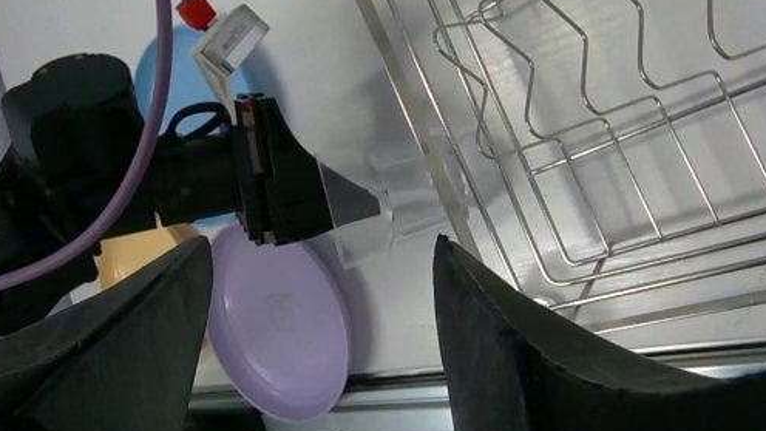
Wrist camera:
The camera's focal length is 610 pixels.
**If the gripper were to line up with the dish rack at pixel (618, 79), would it shift left or right?**
Right

**How far in front of the end effector tip, along its axis, is the dish rack?**
Approx. 20.1 centimeters

